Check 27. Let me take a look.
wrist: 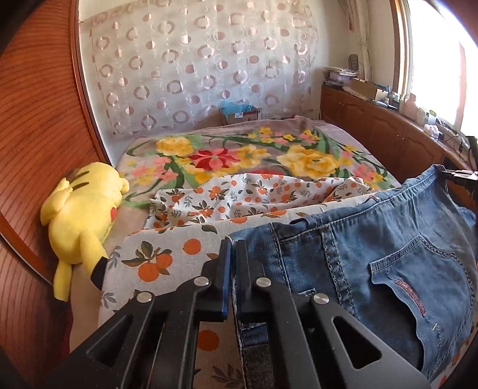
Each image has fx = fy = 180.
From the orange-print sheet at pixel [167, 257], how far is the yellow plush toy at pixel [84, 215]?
The distance is about 339 millimeters.
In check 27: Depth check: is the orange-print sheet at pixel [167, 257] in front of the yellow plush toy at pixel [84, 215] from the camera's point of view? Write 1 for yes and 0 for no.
1
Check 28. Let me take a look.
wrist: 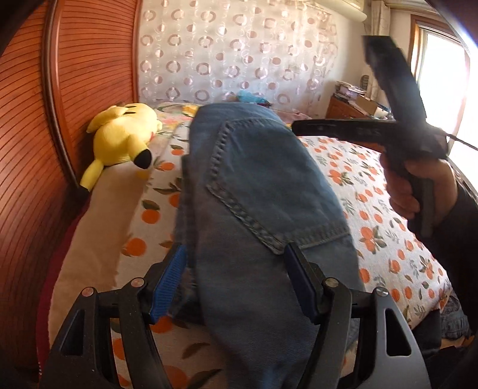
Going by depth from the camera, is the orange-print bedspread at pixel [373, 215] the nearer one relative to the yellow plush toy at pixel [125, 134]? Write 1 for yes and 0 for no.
1
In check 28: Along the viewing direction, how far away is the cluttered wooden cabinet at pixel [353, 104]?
1454 millimeters or so.
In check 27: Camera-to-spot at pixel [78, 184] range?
415 millimeters.
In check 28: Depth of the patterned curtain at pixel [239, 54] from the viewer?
1417 millimeters or so.
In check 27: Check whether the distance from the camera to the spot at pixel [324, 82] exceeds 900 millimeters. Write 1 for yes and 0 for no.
1
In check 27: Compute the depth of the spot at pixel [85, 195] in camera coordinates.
Its depth is about 387 millimeters.
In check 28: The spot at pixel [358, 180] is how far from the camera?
Maybe 299 millimeters.
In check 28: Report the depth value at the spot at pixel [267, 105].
1680 millimeters or so.
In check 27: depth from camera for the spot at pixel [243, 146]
It's 870 millimeters away.
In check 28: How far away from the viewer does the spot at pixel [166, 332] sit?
Maybe 108 millimeters.
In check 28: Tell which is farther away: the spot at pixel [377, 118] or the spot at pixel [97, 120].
The spot at pixel [377, 118] is further.
